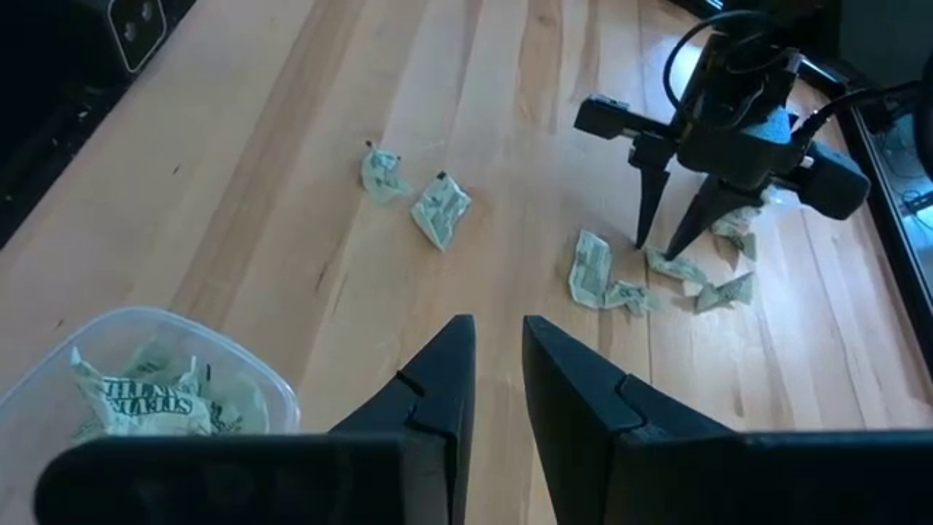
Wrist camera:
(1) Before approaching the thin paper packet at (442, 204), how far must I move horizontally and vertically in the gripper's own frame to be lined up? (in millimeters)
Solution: The sideways and vertical offset from the gripper's axis to the thin paper packet at (442, 204) is 25 millimeters to the left and 21 millimeters down.
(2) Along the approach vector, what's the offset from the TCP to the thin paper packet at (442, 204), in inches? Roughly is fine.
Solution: Only counting the approach direction, the thin paper packet at (442, 204) is forward of the fingertip plane by 8 inches.
